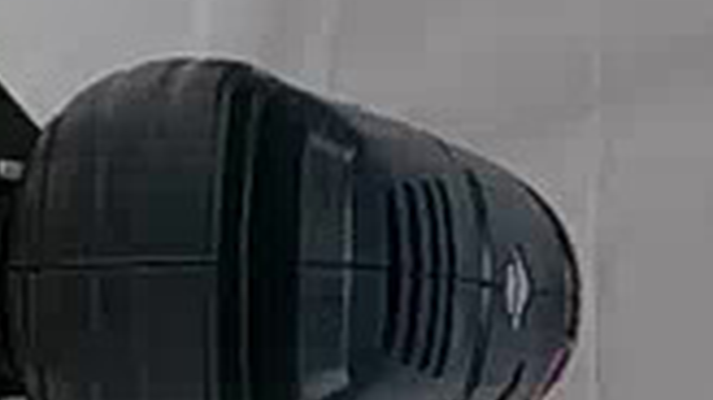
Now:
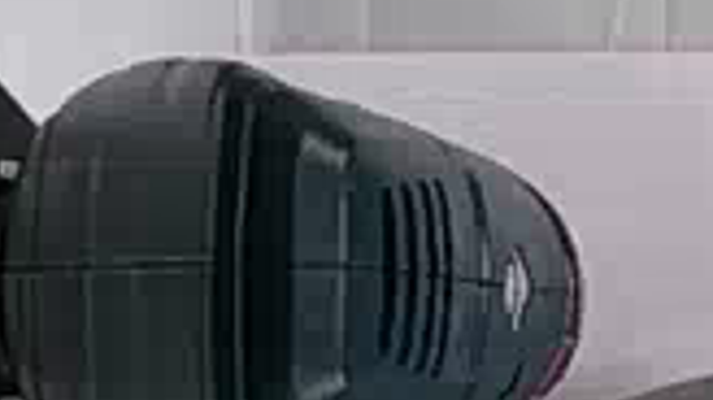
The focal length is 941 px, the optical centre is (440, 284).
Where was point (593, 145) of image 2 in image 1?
out of view
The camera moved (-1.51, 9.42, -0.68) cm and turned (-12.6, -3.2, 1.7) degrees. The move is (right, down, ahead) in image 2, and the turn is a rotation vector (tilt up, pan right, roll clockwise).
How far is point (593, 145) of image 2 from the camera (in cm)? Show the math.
Same point in image 1: out of view, so can't triangulate
Depth ≈ 32.5 cm
